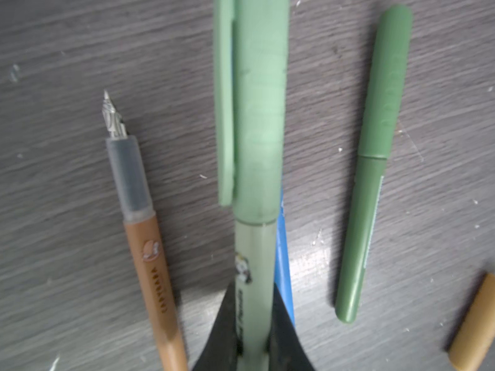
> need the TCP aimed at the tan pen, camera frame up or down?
Up.
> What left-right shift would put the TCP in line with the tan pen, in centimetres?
4.2 centimeters left.
